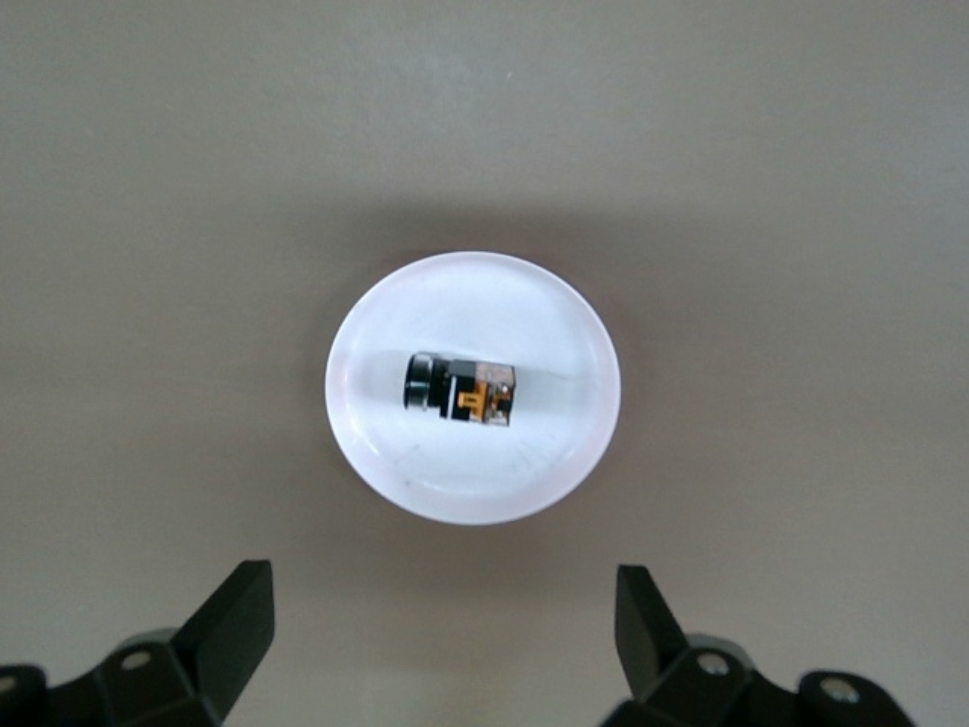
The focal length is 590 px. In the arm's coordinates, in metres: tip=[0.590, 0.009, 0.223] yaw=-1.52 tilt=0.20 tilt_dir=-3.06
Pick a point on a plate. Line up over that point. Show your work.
Plate: at (470, 306)
Going straight down, the gripper lands at: (465, 351)
Gap right in the image: about 0.004 m
Gap up in the image: about 0.030 m
Image right, in the arm's axes = (cos(yaw), sin(yaw)) = (cos(-1.52), sin(-1.52)) = (0.051, -0.999)
Image up, in the arm's axes = (-sin(yaw), cos(yaw)) = (0.999, 0.051)
Move = gap right * image right + gap up * image up = 0.004 * (0.051, -0.999) + 0.030 * (0.999, 0.051) = (0.030, -0.002) m
New position = tip + move = (0.590, 0.009) + (0.030, -0.002) = (0.620, 0.007) m
Length of the move = sqrt(0.030^2 + (-0.002)^2) = 0.030 m
Lined up before the move (within 0.02 m)? 0.030 >= 0.02, so no
